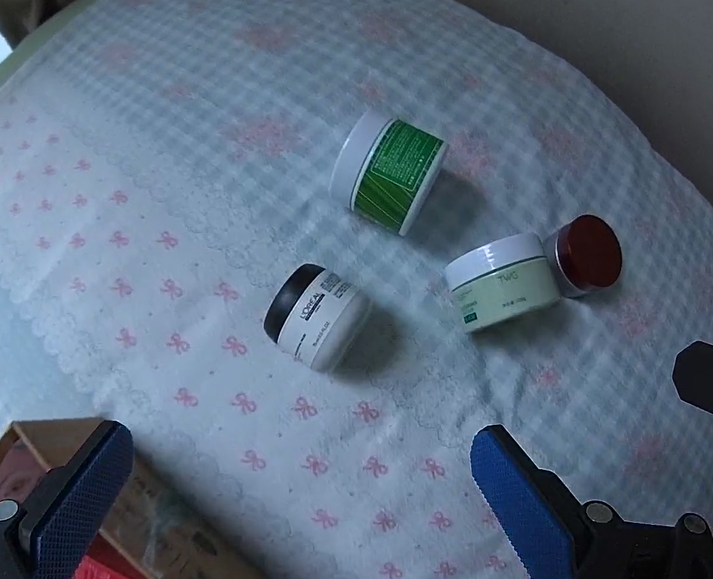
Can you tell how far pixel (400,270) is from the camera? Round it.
27cm
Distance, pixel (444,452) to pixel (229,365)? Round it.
15cm
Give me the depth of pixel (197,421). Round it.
24cm
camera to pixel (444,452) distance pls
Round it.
25cm
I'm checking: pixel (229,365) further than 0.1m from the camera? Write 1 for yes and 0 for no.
1
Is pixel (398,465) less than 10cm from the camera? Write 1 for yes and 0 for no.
0
